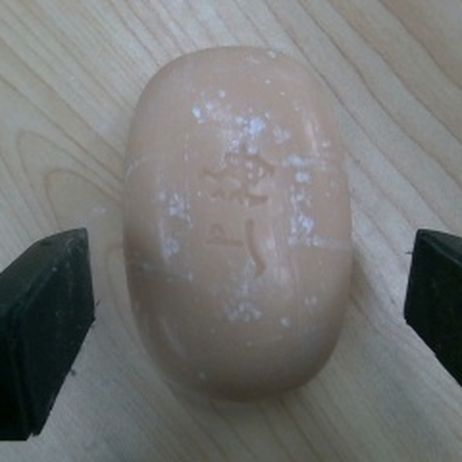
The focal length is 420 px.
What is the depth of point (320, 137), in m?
0.101
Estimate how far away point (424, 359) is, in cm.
12.1
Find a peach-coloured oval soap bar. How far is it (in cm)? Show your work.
Location: (239, 216)
Edge pixels: (237, 47), (237, 397)
Size in pixels = 397 - 47 = 350 px
Physical size ≈ 8.8 cm
Depth = focal length * physical size / size in pixels = 420 * 8.8 / 350 = 10.6 cm
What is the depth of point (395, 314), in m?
0.122
